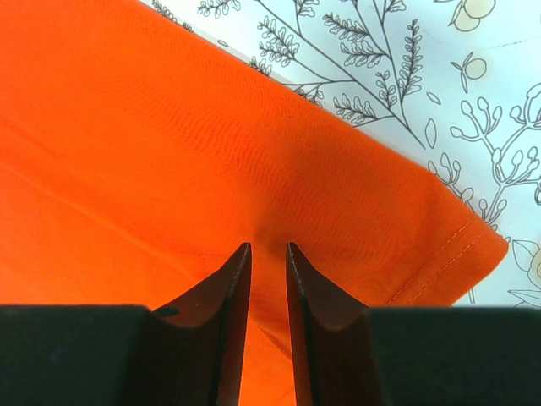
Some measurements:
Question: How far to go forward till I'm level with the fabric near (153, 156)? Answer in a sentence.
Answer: The approach depth from the fingertips to the fabric near (153, 156) is about 0.040m.

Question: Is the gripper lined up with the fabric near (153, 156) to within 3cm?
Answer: No

